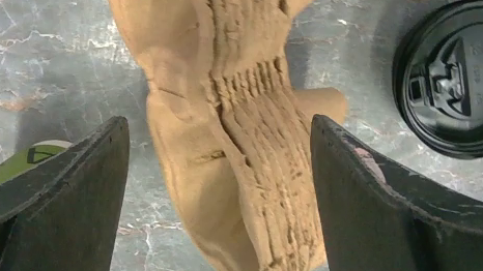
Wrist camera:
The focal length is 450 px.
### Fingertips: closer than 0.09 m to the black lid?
No

